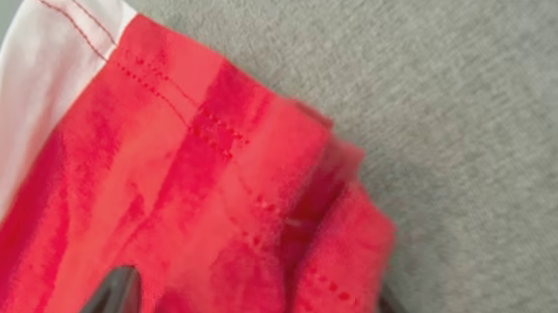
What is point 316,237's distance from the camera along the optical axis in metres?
0.10

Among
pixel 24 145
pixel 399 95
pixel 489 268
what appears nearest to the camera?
pixel 489 268

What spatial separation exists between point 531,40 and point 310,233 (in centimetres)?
4.9

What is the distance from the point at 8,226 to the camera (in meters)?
0.14

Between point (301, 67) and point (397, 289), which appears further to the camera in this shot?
point (301, 67)

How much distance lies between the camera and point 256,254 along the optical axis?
9.3 centimetres

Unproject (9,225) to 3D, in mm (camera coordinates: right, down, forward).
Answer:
(-76, 19, 137)

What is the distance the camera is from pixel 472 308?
8.2 centimetres

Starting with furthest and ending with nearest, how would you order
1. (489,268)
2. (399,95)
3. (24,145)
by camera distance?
(24,145)
(399,95)
(489,268)

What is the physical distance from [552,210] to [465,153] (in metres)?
0.02

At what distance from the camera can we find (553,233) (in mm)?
80

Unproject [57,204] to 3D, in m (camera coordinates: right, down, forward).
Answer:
(-0.062, 0.013, 0.139)

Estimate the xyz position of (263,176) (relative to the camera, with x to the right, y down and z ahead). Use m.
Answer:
(-0.003, 0.004, 0.097)

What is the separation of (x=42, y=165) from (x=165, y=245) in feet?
0.17

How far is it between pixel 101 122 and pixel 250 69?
4.2 cm

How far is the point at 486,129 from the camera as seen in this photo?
92 mm

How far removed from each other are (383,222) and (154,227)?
52 millimetres

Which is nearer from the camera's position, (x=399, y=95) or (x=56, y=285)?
(x=399, y=95)

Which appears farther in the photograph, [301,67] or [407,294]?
[301,67]

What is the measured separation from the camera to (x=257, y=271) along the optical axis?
9.2cm

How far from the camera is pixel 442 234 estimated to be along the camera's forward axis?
89mm

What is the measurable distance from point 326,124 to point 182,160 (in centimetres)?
3.6

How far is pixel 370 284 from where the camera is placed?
87mm
